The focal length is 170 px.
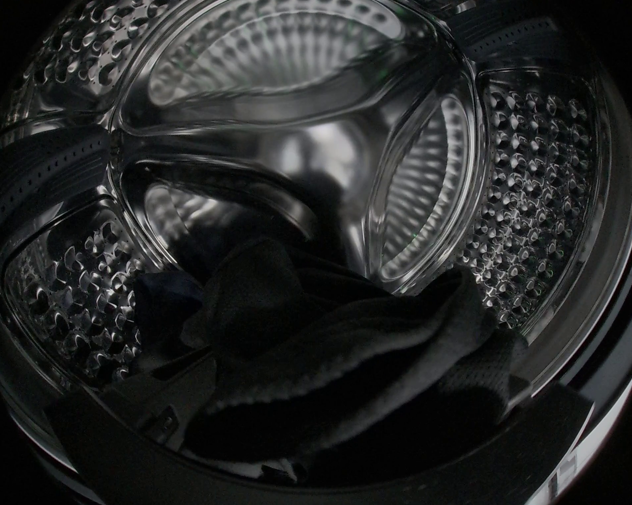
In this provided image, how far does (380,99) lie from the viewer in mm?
113

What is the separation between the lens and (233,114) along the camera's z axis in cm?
11.1

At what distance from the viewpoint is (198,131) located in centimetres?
11.6

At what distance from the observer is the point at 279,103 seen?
0.111m

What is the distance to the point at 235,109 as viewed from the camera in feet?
0.360

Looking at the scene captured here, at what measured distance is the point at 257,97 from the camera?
106 mm

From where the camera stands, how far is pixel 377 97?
112 mm
